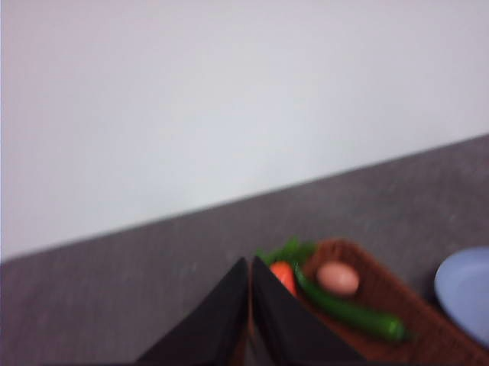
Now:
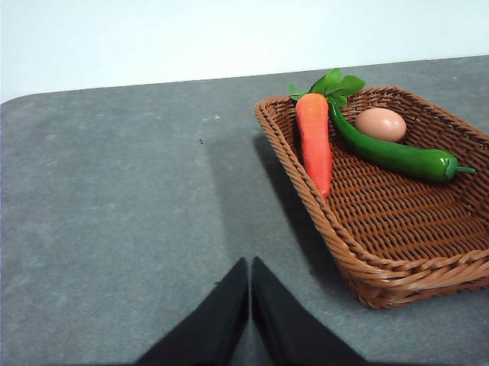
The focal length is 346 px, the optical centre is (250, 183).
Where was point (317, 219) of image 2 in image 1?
out of view
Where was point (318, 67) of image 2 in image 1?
[276, 187]
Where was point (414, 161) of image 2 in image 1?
[370, 326]
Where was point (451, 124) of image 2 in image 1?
[394, 288]
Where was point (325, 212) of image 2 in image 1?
out of view
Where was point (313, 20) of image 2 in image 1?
[265, 153]
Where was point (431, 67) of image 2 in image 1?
[370, 176]
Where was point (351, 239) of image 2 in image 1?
out of view
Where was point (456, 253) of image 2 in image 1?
out of view
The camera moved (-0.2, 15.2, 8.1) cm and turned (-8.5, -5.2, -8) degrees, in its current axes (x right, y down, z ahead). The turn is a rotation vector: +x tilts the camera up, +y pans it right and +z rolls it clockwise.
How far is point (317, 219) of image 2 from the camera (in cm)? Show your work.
In image 1: out of view, so can't triangulate
Depth ≈ 23.4 cm
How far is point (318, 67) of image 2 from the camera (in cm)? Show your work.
In image 1: (276, 187)
Lens distortion: small
Without the rotation = (276, 187) rotated by (8.5, 5.2, 8) degrees = (311, 141)
Parallax in y = 141 − 67 = 74 px
Pixels from centre = 141 − 183 = -42 px
Depth = (focal length × move down − pixels from centre × move ahead) ÷ parallax = (346 × 15.2 − (-42) × 8.1) ÷ 74 = (5259.2 − (-340.2)) ÷ 74 = 5599.4 ÷ 74 = 75.7 cm
